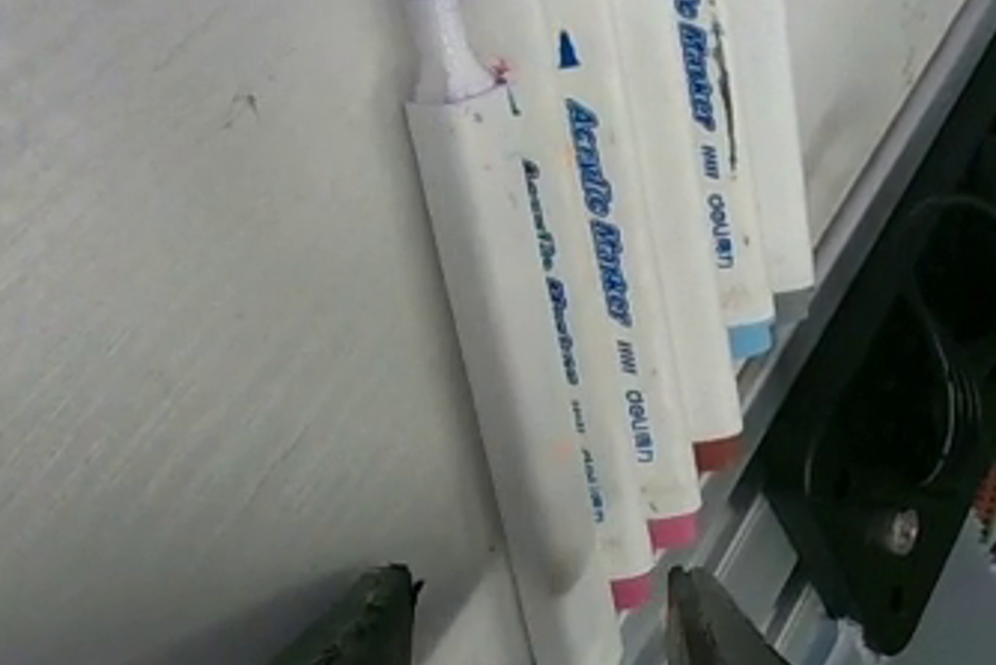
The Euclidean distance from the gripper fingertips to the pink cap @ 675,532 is 1.6 in.
